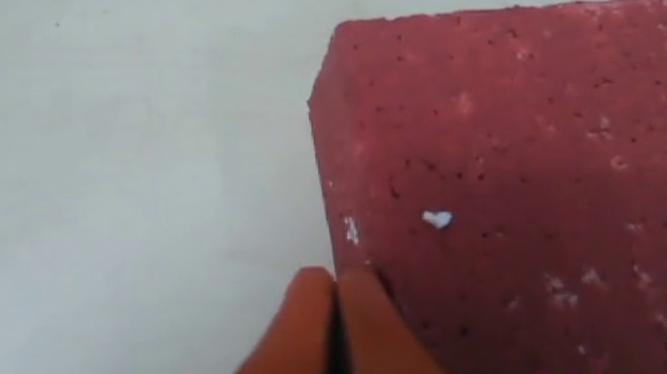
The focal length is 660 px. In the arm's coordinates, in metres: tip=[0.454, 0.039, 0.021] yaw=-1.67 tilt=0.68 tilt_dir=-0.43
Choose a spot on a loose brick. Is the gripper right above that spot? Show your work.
Loose brick: pixel (558, 228)
Going straight down, the gripper lands at: (297, 323)
Gap right in the image ≈ 0.034 m
Gap up in the image ≈ 0.015 m
Image right, in the arm's axes = (cos(yaw), sin(yaw)) = (cos(-1.67), sin(-1.67)) = (-0.099, -0.995)
Image up, in the arm's axes = (-sin(yaw), cos(yaw)) = (0.995, -0.099)
Move = gap right · image right + gap up · image up = 0.034 · (-0.099, -0.995) + 0.015 · (0.995, -0.099) = (0.012, -0.035) m
Target = tip + move = (0.454, 0.039) + (0.012, -0.035) = (0.466, 0.004) m
Length of the move = √(0.012² + (-0.035)²) = 0.037 m
Lined up (within 0.02 m)? 0.037 ≥ 0.02, so no
